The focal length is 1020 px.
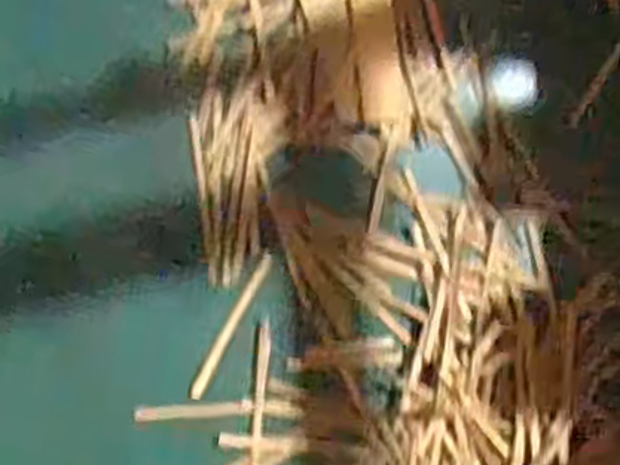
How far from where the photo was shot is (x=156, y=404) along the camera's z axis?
93.3 centimetres

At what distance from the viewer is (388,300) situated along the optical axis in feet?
3.100

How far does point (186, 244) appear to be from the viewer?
0.947 metres

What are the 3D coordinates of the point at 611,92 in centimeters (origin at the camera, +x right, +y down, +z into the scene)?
(28.3, -13.1, 96.7)

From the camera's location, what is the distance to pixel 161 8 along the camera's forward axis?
0.941m

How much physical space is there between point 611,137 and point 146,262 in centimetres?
45.4

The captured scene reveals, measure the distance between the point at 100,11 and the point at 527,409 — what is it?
54.0 centimetres

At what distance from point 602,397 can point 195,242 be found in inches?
16.17

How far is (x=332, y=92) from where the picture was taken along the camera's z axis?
0.941 m

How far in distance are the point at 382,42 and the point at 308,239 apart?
19.3 cm

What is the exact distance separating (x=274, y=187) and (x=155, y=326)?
170mm

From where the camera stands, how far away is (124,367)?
94.2 cm

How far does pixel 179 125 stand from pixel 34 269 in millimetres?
189

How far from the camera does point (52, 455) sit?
0.931 meters

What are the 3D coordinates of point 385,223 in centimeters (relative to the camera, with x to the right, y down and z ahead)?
(7.0, -0.8, 94.7)

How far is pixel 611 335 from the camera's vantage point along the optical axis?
38.05 inches

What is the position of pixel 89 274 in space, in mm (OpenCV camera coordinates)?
(-205, 39, 945)

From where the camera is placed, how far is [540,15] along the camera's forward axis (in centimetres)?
95.7
